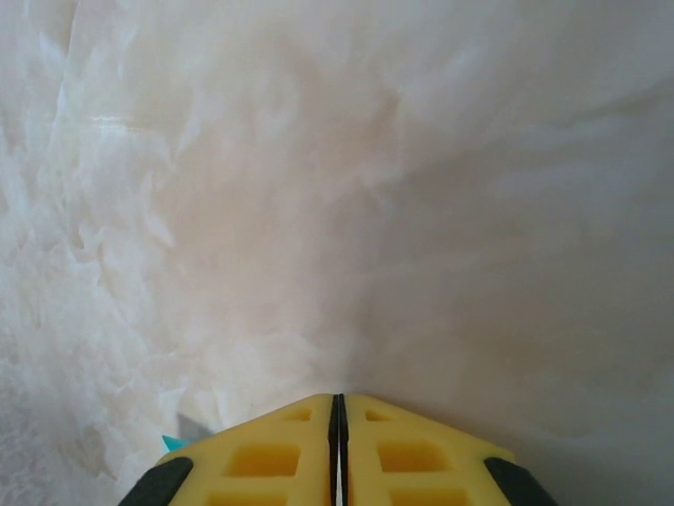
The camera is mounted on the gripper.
[request] Estimate the real-world distance between the surface at <79, 45> and the surface at <145, 334>. (Unit: centimetres) Return JSON.
[reply] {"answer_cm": 10.7}
[request] Along the viewing direction, how far away is the surface at <119, 102>? (Unit: centimetres) Return JSON.
[reply] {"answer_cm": 13.7}
[request] What depth does the camera see the surface at <79, 45> at? (Unit: centimetres) Return JSON.
[reply] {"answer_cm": 14.8}
[request] How far is the surface at <121, 237> from where the picture was taken? (Unit: centimetres) Return JSON.
[reply] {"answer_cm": 15.2}
[request] The surface at <10, 96> or the surface at <145, 334>: which one is farther away from the camera? Return JSON.
[reply] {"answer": "surface at <10, 96>"}
[request] Can you tell me which is farther away, the surface at <536, 297> or the surface at <293, 278>? Return JSON.
[reply] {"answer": "surface at <293, 278>"}
[request] How much is the distance from the surface at <293, 278> to the surface at <10, 96>? (Unit: centimetres) Return JSON.
[reply] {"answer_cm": 19.4}
